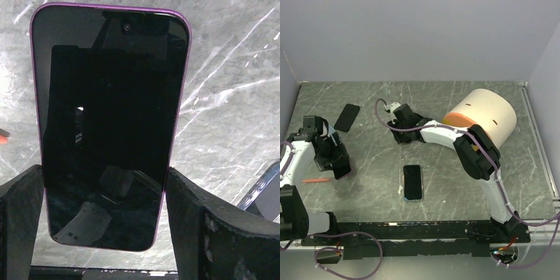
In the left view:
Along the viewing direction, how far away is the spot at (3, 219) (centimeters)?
8.7 cm

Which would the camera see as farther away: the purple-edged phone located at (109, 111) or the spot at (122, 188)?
the spot at (122, 188)

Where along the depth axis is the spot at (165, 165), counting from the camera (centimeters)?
13.9 cm

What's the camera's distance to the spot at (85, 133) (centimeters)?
12.8 cm

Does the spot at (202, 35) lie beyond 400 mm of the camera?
no

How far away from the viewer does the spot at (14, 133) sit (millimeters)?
189 mm

